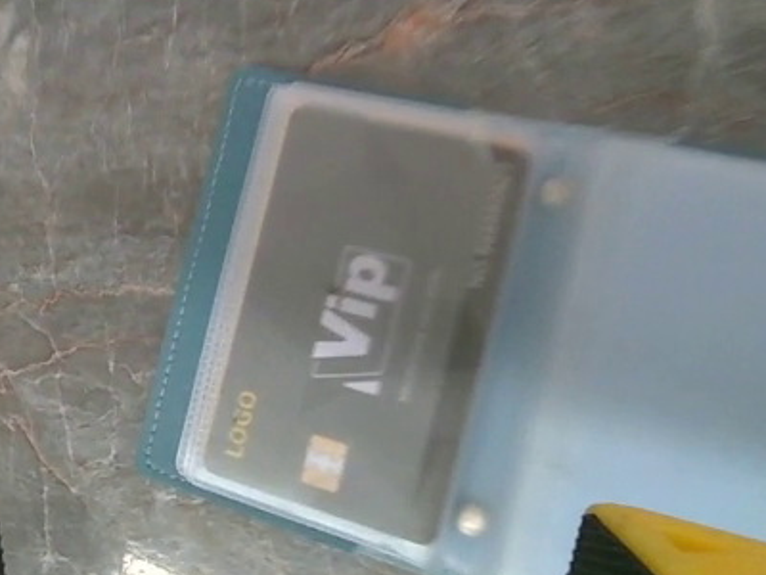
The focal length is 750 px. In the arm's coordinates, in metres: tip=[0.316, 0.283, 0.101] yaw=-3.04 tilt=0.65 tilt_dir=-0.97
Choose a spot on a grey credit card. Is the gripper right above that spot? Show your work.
Grey credit card: at (372, 321)
Spot straight below the gripper: (400, 452)
Gap right in the image ≈ -0.005 m
Gap up in the image ≈ 0.029 m
Image right, in the arm's axes = (cos(yaw), sin(yaw)) = (cos(-3.04), sin(-3.04)) = (-0.995, -0.101)
Image up, in the arm's axes = (-sin(yaw), cos(yaw)) = (0.101, -0.995)
Move = gap right * image right + gap up * image up = -0.005 * (-0.995, -0.101) + 0.029 * (0.101, -0.995) = (0.008, -0.028) m
New position = tip + move = (0.316, 0.283) + (0.008, -0.028) = (0.324, 0.255) m
Length of the move = sqrt(0.008^2 + (-0.028)^2) = 0.029 m
Lined up (within 0.02 m)? 0.029 >= 0.02, so no
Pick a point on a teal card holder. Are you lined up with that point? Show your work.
Teal card holder: at (563, 378)
Spot straight below the gripper: (400, 452)
Gap right in the image ≈ 0.034 m
Gap up in the image ≈ 0.017 m
Image right, in the arm's axes = (cos(yaw), sin(yaw)) = (cos(-3.04), sin(-3.04)) = (-0.995, -0.101)
Image up, in the arm's axes = (-sin(yaw), cos(yaw)) = (0.101, -0.995)
Move = gap right * image right + gap up * image up = 0.034 * (-0.995, -0.101) + 0.017 * (0.101, -0.995) = (-0.032, -0.020) m
New position = tip + move = (0.316, 0.283) + (-0.032, -0.020) = (0.284, 0.263) m
Length of the move = sqrt((-0.032)^2 + (-0.020)^2) = 0.038 m
Lined up (within 0.02 m)? 0.038 >= 0.02, so no
